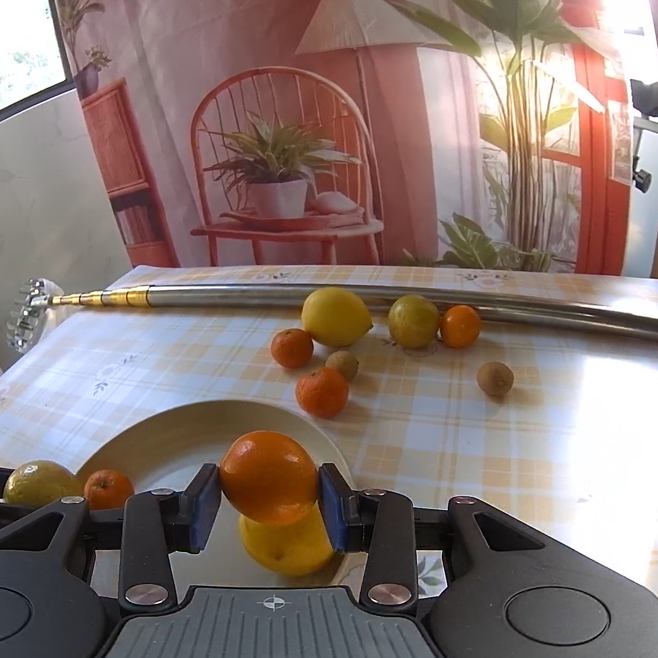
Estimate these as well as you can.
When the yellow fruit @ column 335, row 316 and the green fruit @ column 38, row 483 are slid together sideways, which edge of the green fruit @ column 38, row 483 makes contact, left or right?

Right.

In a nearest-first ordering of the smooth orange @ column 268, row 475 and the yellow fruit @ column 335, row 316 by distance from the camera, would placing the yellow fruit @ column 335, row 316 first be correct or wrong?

Wrong.

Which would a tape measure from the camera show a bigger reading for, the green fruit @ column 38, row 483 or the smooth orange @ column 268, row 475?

The green fruit.

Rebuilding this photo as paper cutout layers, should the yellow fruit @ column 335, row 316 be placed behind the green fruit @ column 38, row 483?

Yes.

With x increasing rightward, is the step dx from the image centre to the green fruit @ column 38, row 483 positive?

No.

